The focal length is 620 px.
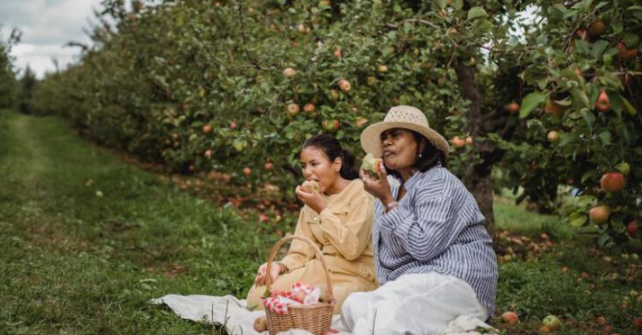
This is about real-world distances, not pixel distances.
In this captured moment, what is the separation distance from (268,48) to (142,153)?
369 inches

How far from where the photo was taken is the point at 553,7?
3022mm

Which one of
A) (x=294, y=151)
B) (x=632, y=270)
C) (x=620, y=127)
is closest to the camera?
(x=620, y=127)

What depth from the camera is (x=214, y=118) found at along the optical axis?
7.26 meters

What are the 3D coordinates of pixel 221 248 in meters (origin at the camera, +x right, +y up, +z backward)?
(-0.98, -0.79, -6.06)

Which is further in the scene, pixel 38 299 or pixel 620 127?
pixel 38 299

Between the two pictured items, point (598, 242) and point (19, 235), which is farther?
point (19, 235)

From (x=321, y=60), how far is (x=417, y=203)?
6.48 feet

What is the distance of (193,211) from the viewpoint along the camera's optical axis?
7634 mm

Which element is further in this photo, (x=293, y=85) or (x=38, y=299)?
(x=293, y=85)

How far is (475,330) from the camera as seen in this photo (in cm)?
303

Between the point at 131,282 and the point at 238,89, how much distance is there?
1.80 meters

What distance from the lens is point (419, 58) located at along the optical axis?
5.46 meters

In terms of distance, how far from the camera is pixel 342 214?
3918 mm

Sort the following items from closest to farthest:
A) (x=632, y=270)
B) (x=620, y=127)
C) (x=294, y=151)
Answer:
(x=620, y=127) < (x=294, y=151) < (x=632, y=270)

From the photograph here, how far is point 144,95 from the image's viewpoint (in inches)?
438

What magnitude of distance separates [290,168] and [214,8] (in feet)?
7.05

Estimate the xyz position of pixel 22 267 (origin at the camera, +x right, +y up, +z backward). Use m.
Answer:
(-2.18, -0.73, -4.53)

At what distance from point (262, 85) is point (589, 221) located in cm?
269

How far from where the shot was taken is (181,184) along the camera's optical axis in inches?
431

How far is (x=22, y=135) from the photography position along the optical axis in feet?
76.0

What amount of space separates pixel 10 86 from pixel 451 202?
59.8ft

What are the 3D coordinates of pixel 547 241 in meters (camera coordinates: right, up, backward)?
(2.73, -0.90, -7.38)
